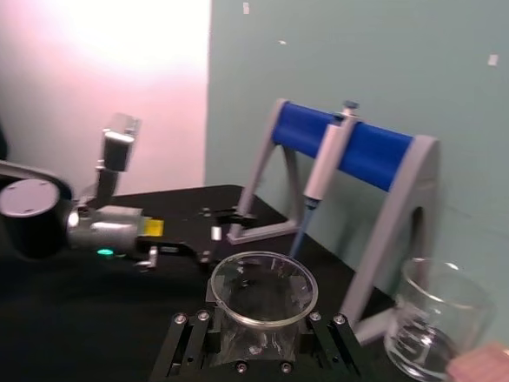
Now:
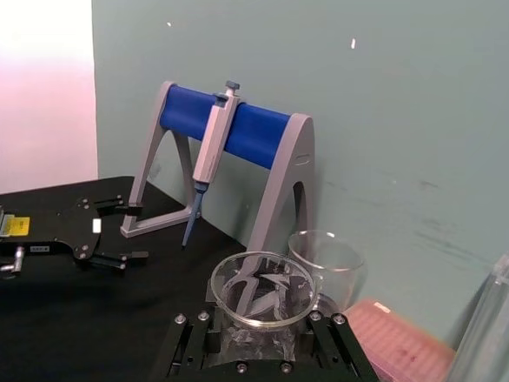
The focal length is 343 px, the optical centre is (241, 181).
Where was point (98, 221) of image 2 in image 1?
[217, 229]
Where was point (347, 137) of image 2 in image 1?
[478, 161]
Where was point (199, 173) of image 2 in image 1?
[310, 189]
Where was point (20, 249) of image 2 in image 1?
[154, 248]
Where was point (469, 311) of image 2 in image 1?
out of view
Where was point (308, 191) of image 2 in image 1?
[429, 216]
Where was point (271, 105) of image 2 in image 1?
[387, 124]
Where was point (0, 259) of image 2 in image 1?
[137, 254]
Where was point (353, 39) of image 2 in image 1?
[493, 55]
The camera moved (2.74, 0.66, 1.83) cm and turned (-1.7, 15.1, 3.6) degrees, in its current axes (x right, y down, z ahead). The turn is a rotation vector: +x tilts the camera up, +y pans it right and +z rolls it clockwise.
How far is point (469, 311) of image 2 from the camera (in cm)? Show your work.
Same point in image 1: out of view, so can't triangulate
Depth by eye ≈ 37.5 cm
